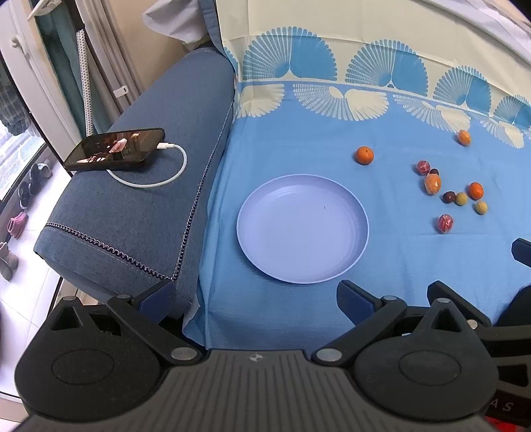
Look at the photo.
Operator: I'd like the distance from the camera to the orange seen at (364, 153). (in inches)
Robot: 18.0
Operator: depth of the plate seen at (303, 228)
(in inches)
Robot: 15.3
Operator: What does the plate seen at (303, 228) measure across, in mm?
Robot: 204
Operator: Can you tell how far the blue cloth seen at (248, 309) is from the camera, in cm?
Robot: 32.2
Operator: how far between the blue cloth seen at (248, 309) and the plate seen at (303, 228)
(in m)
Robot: 0.153
